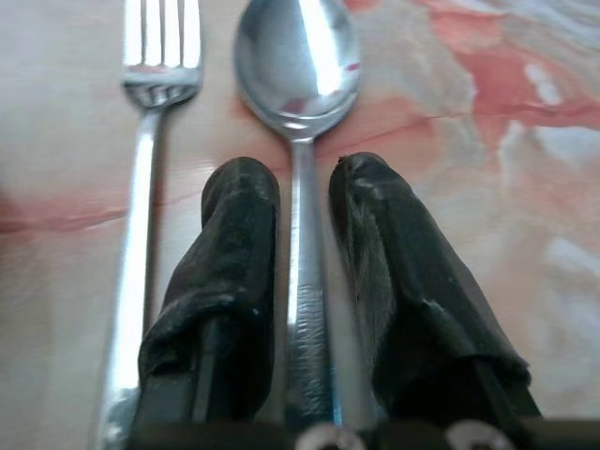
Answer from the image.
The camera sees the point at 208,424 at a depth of 3.0 inches.
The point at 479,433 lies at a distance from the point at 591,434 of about 0.8 inches.
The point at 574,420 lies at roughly 3.3 inches from the camera.
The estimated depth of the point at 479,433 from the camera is 3.2 inches.
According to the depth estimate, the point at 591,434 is 3.1 inches from the camera.
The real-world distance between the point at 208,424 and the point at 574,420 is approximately 3.2 inches.
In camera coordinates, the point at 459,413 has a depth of 3.9 inches.
